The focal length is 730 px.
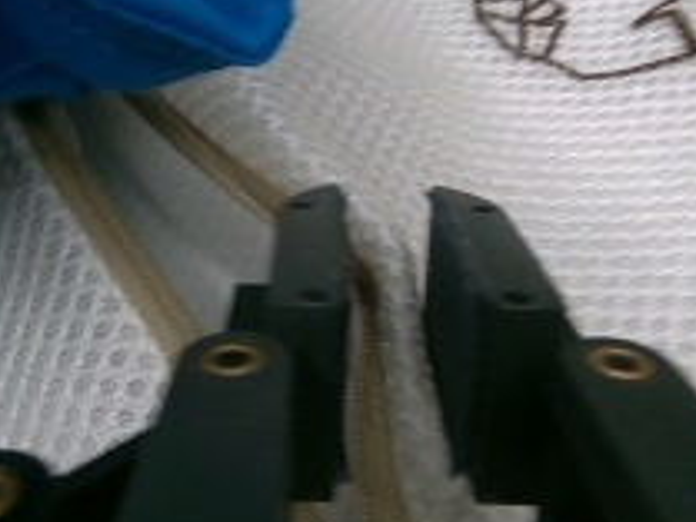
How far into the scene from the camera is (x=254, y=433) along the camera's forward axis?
6.1 cm

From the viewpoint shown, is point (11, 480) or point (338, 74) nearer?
point (11, 480)

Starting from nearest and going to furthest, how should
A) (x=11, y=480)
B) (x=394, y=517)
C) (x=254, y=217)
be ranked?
(x=11, y=480) < (x=394, y=517) < (x=254, y=217)

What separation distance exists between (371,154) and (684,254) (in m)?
0.070

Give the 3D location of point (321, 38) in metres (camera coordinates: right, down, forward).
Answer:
(-0.007, -0.059, 0.189)

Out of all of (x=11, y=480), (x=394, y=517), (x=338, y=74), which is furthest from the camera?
(x=338, y=74)

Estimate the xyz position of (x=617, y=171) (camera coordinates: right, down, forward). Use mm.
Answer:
(62, -21, 169)

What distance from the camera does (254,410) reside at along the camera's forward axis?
0.208ft

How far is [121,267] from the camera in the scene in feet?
0.465

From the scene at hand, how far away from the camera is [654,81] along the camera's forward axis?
17.7 cm

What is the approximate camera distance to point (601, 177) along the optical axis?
0.551ft

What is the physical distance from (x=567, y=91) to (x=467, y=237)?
10.7 cm

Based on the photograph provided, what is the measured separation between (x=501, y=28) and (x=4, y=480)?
0.173 meters

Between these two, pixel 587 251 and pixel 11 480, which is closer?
pixel 11 480

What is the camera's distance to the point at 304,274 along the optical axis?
0.275 ft

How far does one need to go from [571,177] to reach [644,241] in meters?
0.023

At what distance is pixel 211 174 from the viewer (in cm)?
15.7

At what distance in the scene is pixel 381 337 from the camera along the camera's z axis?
0.110 m

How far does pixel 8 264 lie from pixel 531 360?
117 mm

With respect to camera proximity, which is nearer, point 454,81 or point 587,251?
point 587,251

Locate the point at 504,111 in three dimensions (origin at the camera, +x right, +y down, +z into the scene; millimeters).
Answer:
(39, -37, 180)

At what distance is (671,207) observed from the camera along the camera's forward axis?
16.1 centimetres
